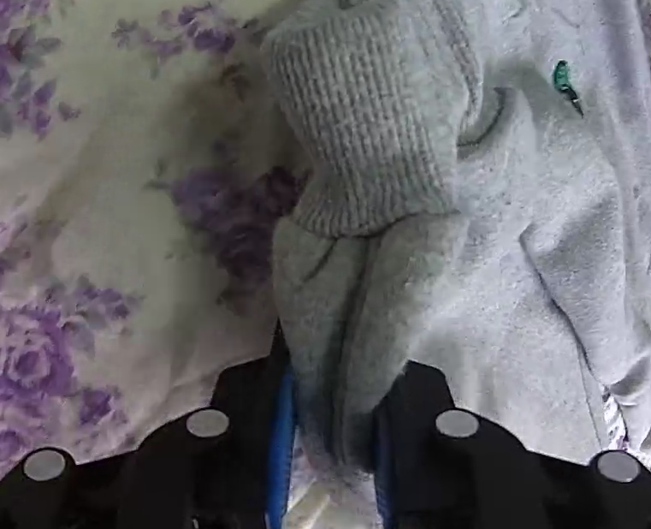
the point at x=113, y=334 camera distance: 0.138 m
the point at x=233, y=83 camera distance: 0.155 m
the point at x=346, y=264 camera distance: 0.118 m
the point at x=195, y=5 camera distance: 0.144 m
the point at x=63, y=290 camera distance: 0.129 m
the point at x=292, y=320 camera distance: 0.116 m
